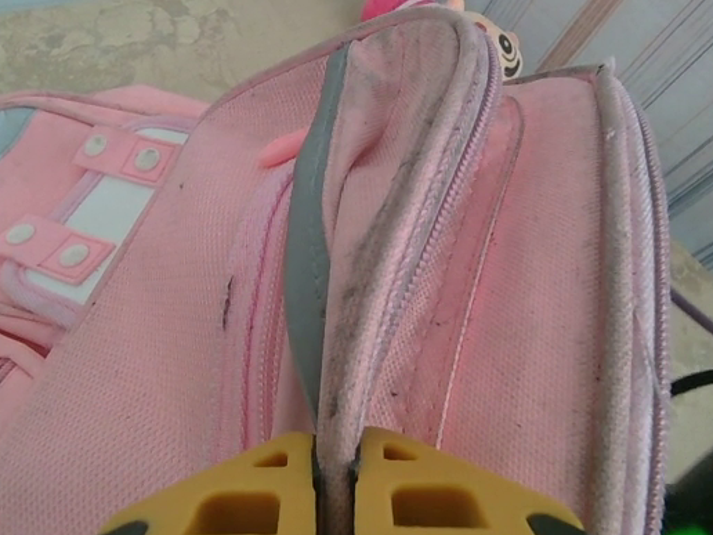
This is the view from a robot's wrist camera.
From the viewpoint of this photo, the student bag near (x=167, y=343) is 185 mm away.
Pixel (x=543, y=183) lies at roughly 124 mm from the camera.
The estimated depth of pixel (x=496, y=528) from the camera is 62 mm.
